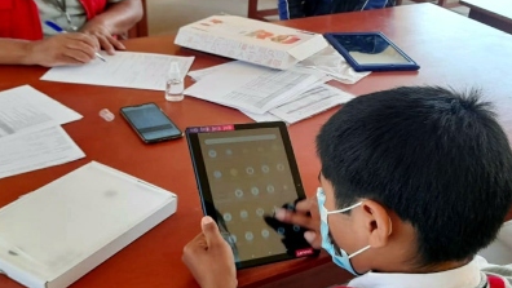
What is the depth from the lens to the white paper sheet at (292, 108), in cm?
121.4
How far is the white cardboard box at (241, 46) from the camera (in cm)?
141.4
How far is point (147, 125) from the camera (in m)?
1.093
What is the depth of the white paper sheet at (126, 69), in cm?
130.6
